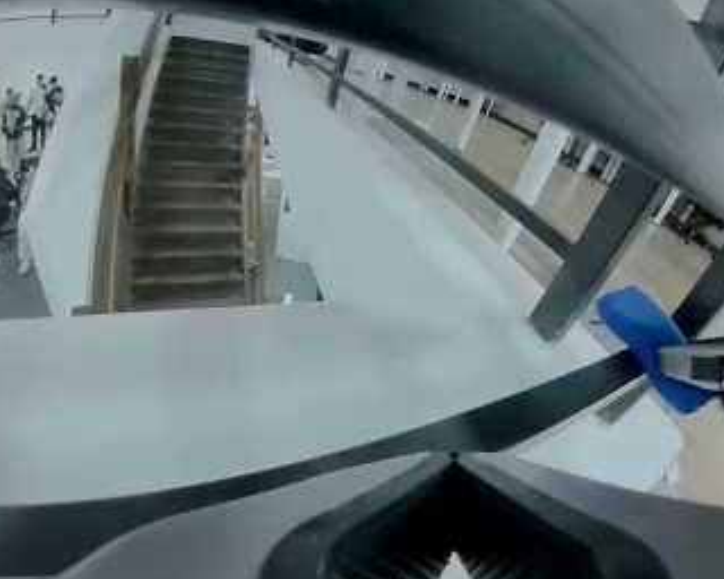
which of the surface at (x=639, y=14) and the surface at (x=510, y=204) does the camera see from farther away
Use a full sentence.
Given the surface at (x=639, y=14) and the surface at (x=510, y=204), the farther one from the lens is the surface at (x=510, y=204).
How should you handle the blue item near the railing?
Grip it firmly so it doesn't fall
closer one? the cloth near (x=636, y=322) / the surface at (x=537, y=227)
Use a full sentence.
Of the cloth near (x=636, y=322) and the surface at (x=537, y=227), the camera is closer to the cloth near (x=636, y=322).
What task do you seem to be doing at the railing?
Possibly wiping the railing
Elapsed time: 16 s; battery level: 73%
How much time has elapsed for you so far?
16 s
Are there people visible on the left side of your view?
Yes
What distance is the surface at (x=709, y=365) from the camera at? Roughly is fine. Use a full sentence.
The surface at (x=709, y=365) appears at a camera distance of 178 mm.
